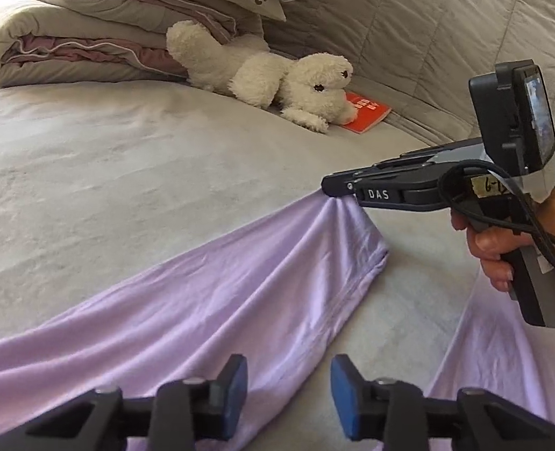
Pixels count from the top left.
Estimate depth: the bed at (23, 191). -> Around 25.9 cm.
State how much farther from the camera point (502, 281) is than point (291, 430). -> Around 9.7 cm.
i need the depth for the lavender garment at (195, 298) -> Around 20.2 cm.
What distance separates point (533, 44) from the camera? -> Around 65.4 cm.
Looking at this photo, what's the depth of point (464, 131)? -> Around 74.0 cm.
